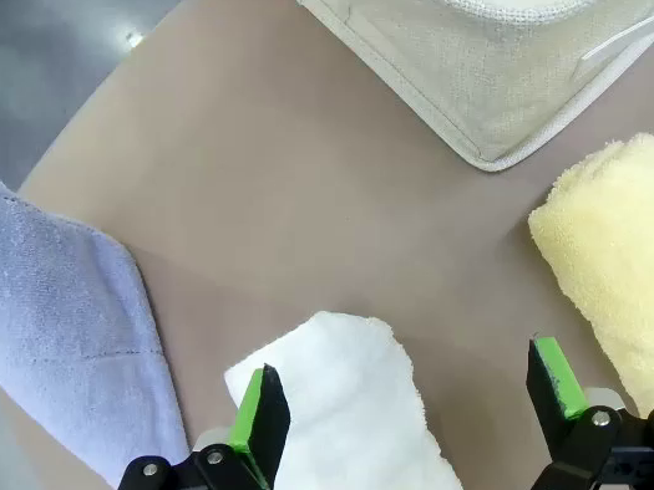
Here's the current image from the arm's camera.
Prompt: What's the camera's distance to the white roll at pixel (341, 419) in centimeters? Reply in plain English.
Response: The white roll at pixel (341, 419) sits 17.7 cm from the camera.

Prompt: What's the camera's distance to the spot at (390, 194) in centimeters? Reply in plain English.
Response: The spot at (390, 194) sits 25.3 cm from the camera.

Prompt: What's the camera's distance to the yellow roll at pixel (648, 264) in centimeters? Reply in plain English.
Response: The yellow roll at pixel (648, 264) sits 14.6 cm from the camera.

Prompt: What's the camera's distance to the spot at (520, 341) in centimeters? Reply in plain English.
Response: The spot at (520, 341) sits 22.5 cm from the camera.

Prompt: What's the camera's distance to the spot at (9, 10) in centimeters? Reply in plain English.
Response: The spot at (9, 10) sits 191.4 cm from the camera.

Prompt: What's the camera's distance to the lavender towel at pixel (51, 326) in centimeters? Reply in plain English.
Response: The lavender towel at pixel (51, 326) sits 20.0 cm from the camera.

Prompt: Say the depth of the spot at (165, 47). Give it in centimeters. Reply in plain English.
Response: The spot at (165, 47) has a depth from the camera of 31.4 cm.

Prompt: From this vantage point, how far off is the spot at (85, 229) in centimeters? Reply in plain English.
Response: The camera sees the spot at (85, 229) at a depth of 25.8 cm.

